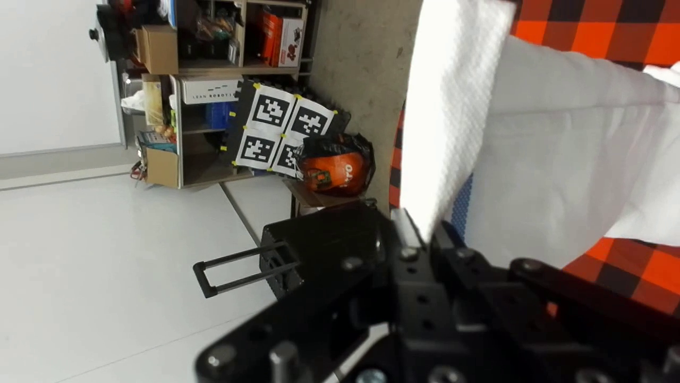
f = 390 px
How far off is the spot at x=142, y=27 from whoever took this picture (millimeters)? Approximately 1718 mm
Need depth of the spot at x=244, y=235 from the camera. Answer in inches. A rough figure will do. Approximately 78 in
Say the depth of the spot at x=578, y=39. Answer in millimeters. Approximately 489 mm
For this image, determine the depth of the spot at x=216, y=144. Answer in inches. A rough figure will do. Approximately 87 in
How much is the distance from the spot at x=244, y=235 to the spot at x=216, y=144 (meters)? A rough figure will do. Approximately 0.58 m
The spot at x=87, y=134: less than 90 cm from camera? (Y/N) N
